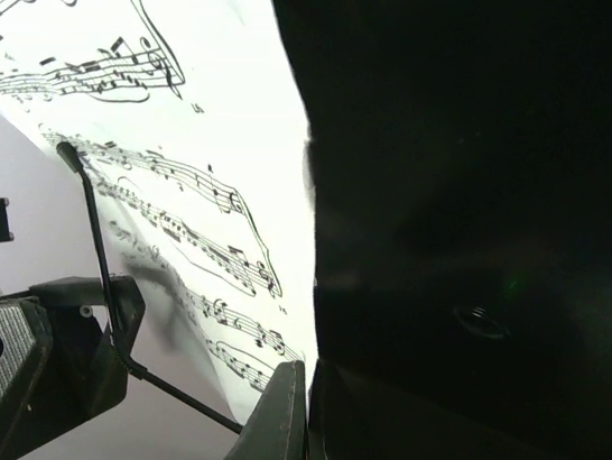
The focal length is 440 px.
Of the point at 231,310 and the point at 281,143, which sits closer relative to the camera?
the point at 281,143

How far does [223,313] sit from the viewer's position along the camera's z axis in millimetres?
134

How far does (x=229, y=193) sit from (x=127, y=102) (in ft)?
0.121

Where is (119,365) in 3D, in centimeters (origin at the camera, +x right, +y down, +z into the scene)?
(-7.8, 5.6, 18.3)

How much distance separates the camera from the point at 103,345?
0.579ft

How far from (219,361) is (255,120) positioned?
9.7 centimetres

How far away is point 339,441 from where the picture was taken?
0.061 metres

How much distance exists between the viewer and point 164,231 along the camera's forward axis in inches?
5.49

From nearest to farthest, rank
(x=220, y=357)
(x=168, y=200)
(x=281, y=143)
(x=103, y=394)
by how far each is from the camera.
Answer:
(x=281, y=143) < (x=168, y=200) < (x=220, y=357) < (x=103, y=394)

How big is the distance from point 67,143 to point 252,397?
0.117 metres

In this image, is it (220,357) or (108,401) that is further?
(108,401)

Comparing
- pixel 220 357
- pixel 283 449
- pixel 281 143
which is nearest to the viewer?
pixel 283 449

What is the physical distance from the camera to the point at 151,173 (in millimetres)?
126

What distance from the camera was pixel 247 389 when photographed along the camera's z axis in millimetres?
146

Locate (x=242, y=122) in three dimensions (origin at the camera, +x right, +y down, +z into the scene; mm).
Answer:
(-13, -23, 93)

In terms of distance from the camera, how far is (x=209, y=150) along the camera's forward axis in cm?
10.3

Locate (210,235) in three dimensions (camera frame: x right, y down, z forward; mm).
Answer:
(-26, 1, 119)

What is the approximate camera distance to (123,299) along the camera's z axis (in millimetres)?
167

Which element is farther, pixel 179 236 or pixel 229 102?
pixel 179 236

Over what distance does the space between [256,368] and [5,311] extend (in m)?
0.079

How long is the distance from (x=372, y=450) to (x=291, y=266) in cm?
5.2

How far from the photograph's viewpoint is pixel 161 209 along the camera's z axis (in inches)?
5.23
